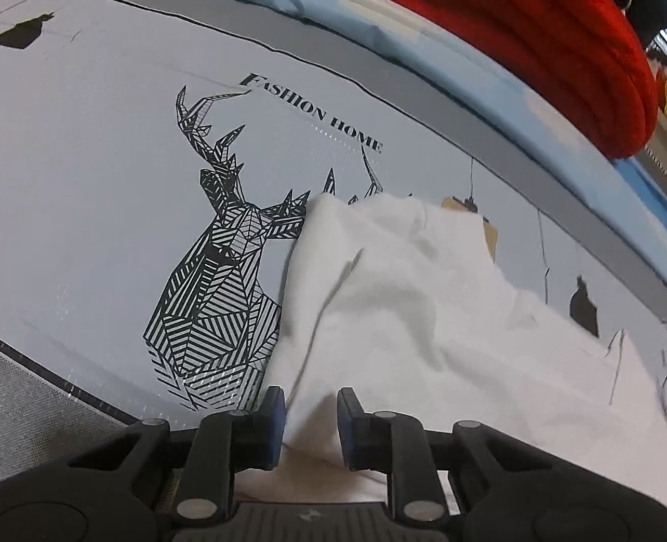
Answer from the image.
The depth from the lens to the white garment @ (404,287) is 0.23 m.
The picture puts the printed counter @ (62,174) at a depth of 0.19 m.
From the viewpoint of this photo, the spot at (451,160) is 0.34 m away.
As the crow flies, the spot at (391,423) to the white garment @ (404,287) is 0.13 m.
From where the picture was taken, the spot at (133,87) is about 0.24 m away.
